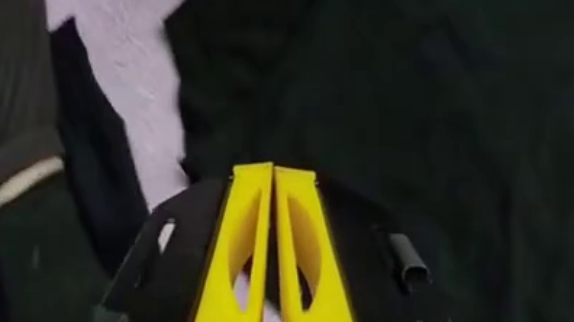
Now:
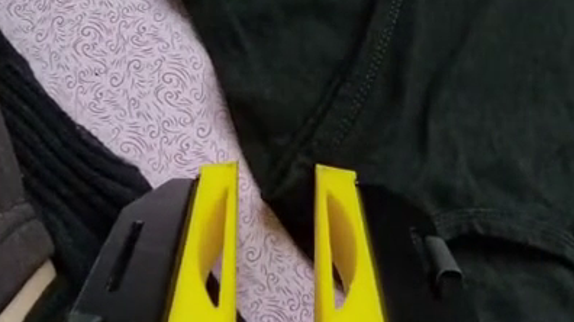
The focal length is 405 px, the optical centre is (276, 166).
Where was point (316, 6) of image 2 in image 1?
[243, 50]
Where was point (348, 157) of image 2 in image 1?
[230, 148]
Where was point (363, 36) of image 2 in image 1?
[264, 75]
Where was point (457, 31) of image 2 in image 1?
[334, 81]
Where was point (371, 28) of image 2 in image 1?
[271, 70]
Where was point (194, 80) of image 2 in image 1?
[165, 83]
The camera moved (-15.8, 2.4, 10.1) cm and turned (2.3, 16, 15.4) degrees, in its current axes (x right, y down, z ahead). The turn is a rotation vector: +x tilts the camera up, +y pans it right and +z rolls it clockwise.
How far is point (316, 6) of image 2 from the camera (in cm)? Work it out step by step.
Match in image 1: (243, 50)
Lens distortion: too large to triangulate
Estimated depth ≈ 20.2 cm
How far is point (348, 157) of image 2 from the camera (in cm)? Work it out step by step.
Match in image 1: (230, 148)
Lens distortion: small
Without the rotation = (230, 148) rotated by (-2.3, -16, -15.4) degrees = (109, 193)
Shift in x = 109 − 348 = -239 px
Pixels from centre = 109 − 276 = -167 px
Depth = (focal length × move right − pixels from centre × move ahead) ÷ shift = (405 × (-15.8) − (-167) × 10.1) ÷ (-239) = (-6399 − (-1686.7)) ÷ (-239) = -4712.3 ÷ (-239) = 19.7 cm
